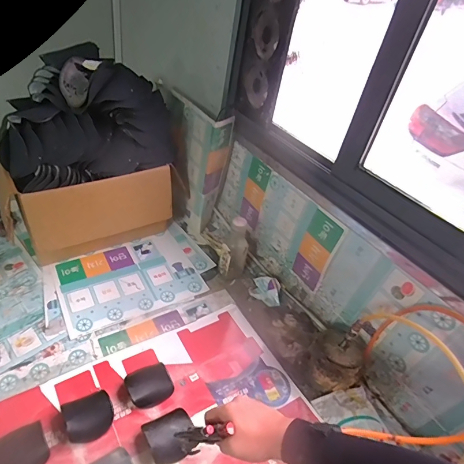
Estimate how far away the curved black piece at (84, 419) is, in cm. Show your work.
Edge pixels: (65, 427), (113, 409)
Actual size: about 10.1 cm
Size in the image = sqrt((113 - 65)^2 + (427 - 409)^2) = 51 px
Focal length: about 360 px
Depth = focal length * actual size / size in the image = 360 * 10.1 / 51 = 71.3 cm
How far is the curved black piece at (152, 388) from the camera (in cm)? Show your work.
Edge pixels: (128, 395), (169, 375)
Actual size: about 9.7 cm
Size in the image = sqrt((169 - 128)^2 + (395 - 375)^2) = 46 px
Depth = focal length * actual size / size in the image = 360 * 9.7 / 46 = 75.9 cm
